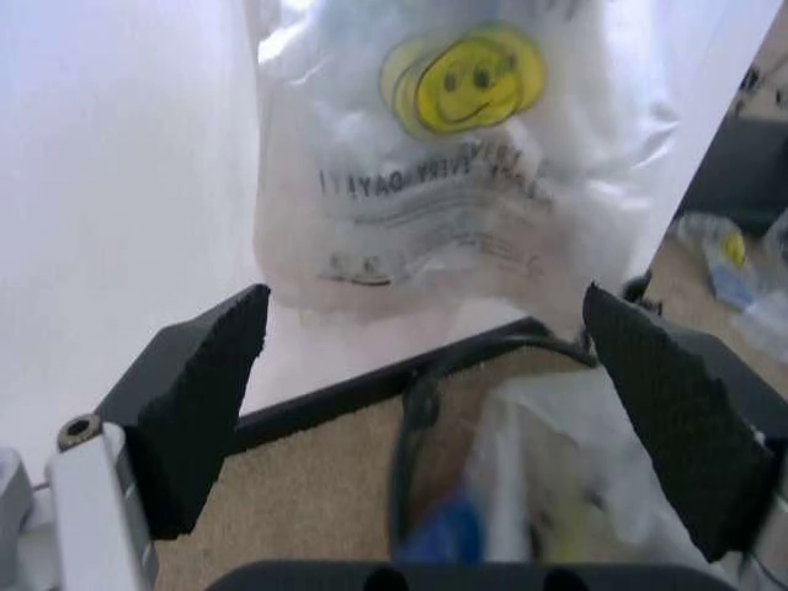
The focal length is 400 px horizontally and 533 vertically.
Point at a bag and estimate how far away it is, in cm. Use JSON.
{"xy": [458, 148], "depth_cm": 36.1}
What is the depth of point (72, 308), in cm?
34.4
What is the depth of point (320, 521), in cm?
50.9
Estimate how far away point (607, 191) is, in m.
0.324
